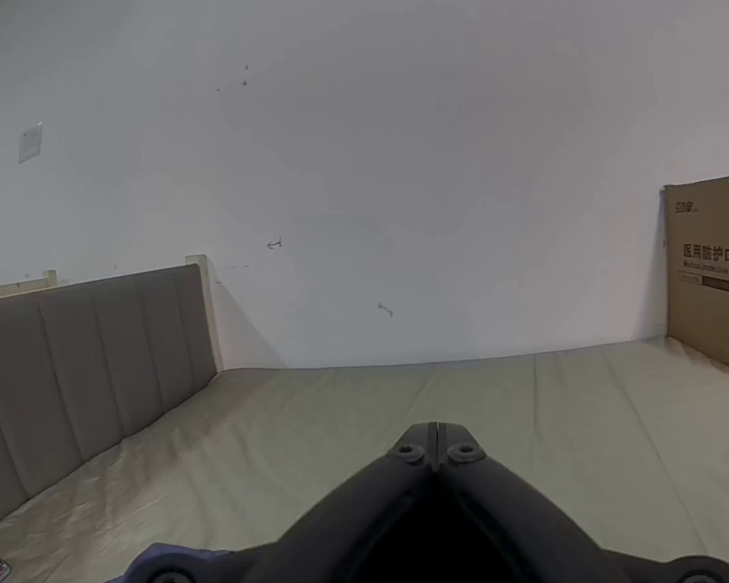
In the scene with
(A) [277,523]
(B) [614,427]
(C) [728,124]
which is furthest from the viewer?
(C) [728,124]

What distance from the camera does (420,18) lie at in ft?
3.30

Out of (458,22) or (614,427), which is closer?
(614,427)

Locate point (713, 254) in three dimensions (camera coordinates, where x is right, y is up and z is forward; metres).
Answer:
(0.915, 0.081, 0.729)

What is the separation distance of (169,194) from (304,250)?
558 mm

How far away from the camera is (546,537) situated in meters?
0.06

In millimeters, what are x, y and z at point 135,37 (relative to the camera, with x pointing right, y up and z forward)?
(-1000, 992, 1198)

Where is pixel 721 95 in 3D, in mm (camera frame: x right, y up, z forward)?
(1225, 682, 818)

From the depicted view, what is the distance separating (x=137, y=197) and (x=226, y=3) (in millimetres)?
782

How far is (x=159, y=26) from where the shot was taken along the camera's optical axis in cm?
117.4

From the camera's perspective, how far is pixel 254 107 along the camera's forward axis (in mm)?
1148

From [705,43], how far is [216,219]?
6.091 feet

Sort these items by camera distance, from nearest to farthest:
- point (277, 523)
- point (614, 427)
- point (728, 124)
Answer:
point (277, 523)
point (614, 427)
point (728, 124)

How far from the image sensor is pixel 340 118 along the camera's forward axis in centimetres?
110.2

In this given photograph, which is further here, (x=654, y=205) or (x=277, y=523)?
(x=654, y=205)

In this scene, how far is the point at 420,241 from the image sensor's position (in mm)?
1116

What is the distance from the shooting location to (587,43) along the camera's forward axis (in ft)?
2.99

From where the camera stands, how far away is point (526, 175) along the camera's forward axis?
1027 millimetres

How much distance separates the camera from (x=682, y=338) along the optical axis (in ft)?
2.98

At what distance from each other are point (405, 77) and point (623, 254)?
88.0cm

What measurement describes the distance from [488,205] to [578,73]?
0.53m

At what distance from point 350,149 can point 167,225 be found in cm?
70.8

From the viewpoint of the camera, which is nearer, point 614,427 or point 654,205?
point 614,427
